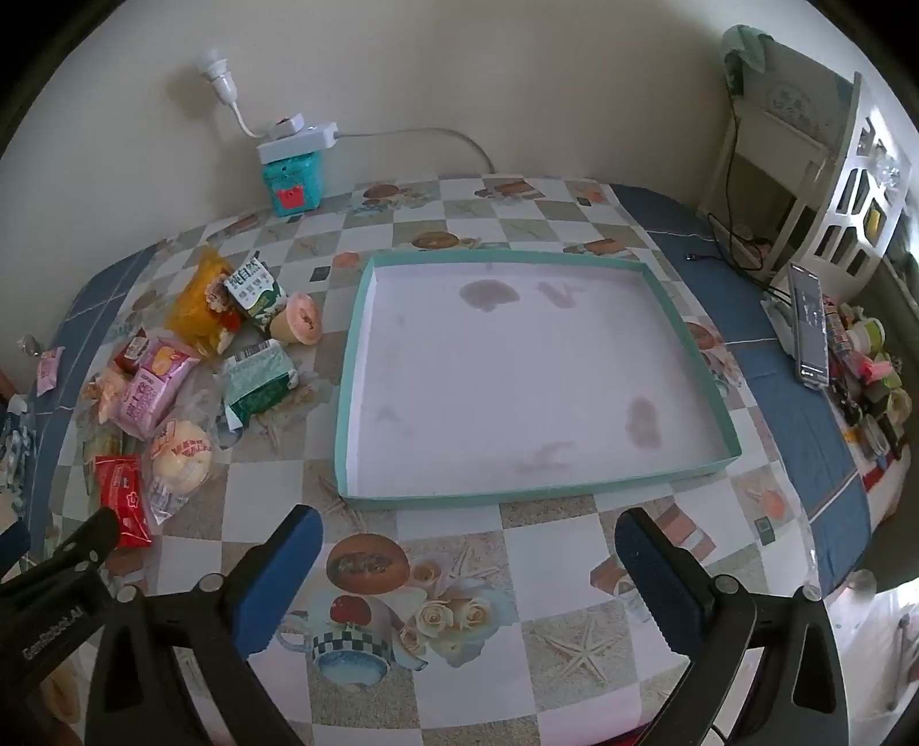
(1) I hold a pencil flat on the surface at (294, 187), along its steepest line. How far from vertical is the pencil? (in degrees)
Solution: 7°.
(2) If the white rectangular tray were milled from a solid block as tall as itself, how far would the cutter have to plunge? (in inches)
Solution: 0.9 in.
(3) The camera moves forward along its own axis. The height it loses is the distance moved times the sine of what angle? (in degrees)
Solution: 53°.
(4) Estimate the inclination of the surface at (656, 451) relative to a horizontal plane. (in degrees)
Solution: 2°.
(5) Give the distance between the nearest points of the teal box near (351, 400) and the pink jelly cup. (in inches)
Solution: 1.3 in.
